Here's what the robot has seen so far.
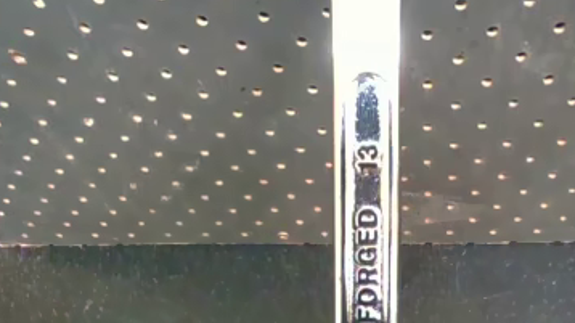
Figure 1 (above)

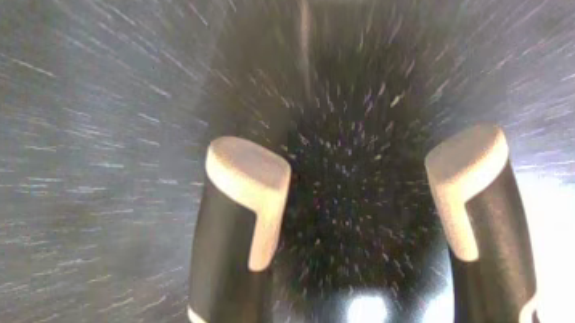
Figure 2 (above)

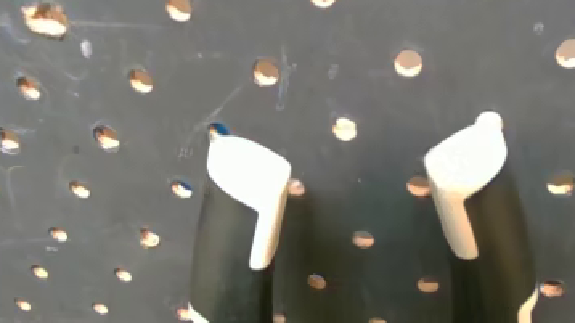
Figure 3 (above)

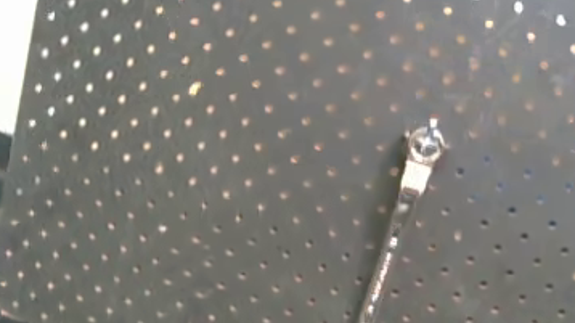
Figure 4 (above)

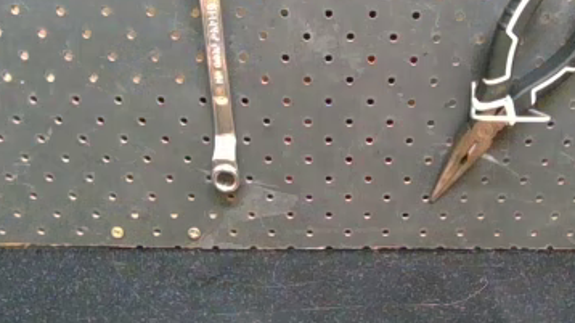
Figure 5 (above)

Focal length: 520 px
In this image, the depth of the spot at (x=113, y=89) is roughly 13.2 inches.
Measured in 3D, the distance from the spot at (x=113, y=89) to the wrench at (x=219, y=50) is 2.8 inches.
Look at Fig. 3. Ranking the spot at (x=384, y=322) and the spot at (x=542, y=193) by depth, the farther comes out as the spot at (x=384, y=322).
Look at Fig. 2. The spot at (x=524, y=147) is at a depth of 4.6 inches.
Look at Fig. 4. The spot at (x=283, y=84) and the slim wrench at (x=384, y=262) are 5.3 inches apart.
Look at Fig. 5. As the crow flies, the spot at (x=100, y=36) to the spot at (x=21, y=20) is 1.8 inches.
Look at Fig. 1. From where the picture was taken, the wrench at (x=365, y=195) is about 3.2 inches away.
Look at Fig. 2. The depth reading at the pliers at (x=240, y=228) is 3.3 inches.
